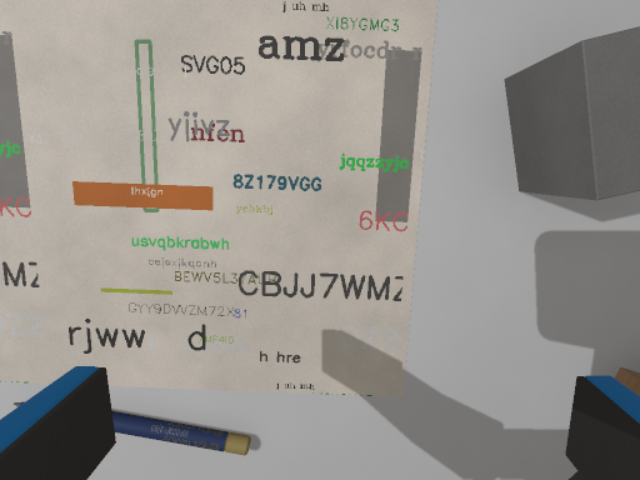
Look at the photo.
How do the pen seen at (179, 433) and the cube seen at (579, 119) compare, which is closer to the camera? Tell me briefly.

Closer: the cube

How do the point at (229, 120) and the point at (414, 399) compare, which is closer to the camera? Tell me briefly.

Closer: the point at (229, 120)

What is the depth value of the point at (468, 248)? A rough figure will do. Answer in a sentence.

I'd say 17 centimetres.

